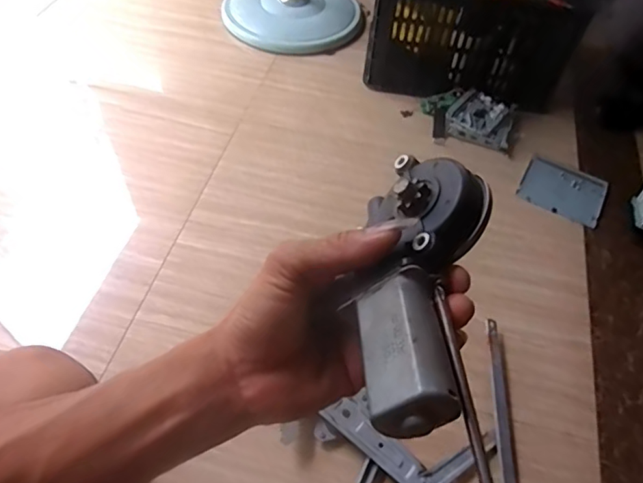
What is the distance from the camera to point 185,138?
1242mm

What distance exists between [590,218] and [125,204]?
1.59 metres

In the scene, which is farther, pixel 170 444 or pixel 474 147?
pixel 474 147

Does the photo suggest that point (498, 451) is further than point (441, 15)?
No

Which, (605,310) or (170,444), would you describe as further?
(605,310)

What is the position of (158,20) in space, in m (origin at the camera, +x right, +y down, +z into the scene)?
(-0.497, -0.676, 1.604)

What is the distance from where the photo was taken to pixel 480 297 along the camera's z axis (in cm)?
98.8

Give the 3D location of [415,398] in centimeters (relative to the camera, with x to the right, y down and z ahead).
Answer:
(3.7, 6.2, 20.6)

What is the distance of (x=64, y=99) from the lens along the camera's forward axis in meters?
1.68

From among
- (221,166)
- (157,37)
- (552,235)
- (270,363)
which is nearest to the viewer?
(270,363)

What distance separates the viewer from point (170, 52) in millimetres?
1520

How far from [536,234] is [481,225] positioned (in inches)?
35.81

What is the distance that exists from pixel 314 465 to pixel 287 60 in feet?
3.56

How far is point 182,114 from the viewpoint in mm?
1312

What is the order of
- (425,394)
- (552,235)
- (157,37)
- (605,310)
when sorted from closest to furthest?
(425,394)
(605,310)
(552,235)
(157,37)

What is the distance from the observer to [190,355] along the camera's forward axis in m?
0.29

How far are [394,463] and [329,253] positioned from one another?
24.23 inches

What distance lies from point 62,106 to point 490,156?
133.5 centimetres

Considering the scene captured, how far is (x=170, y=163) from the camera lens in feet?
3.89

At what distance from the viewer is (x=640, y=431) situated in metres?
0.84

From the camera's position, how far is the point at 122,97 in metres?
1.34

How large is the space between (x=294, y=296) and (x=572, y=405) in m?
0.78

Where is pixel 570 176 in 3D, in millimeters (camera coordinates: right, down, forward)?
(584, -152, 1206)
